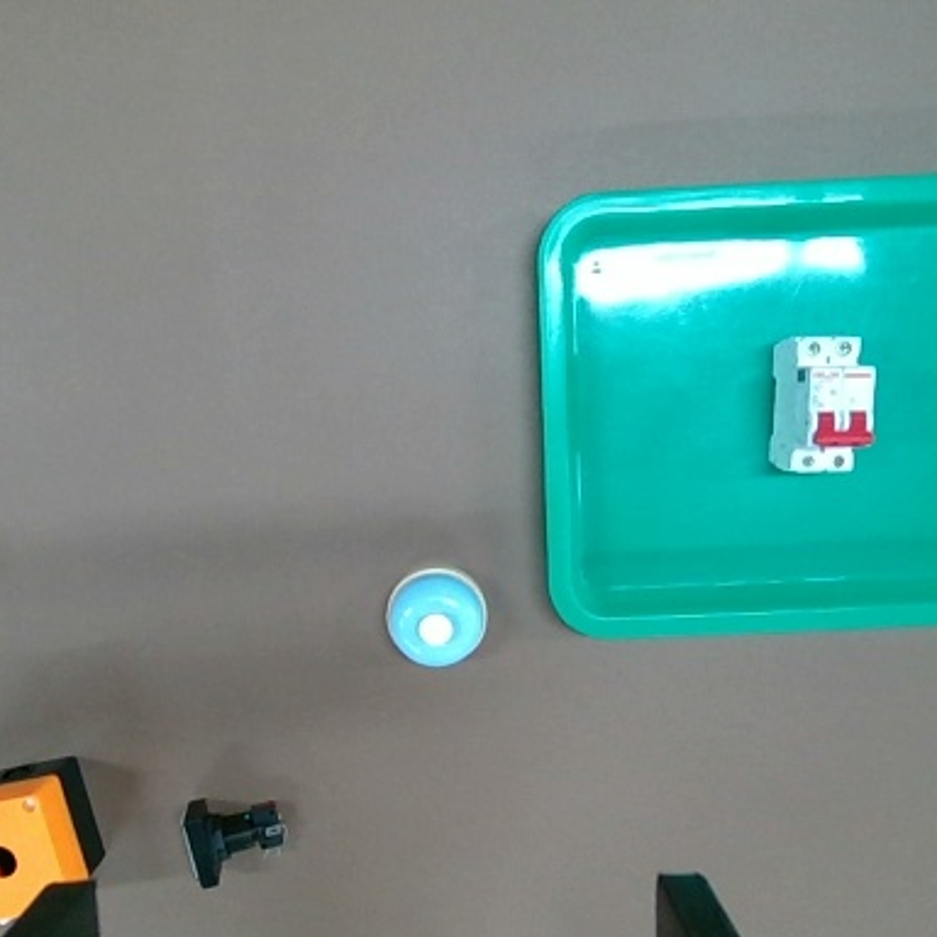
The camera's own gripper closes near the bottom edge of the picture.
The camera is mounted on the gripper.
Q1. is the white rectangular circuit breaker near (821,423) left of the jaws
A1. No

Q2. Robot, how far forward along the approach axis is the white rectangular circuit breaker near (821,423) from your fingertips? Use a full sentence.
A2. The gripper's remaining advance to be level with the white rectangular circuit breaker near (821,423) is 367 mm.

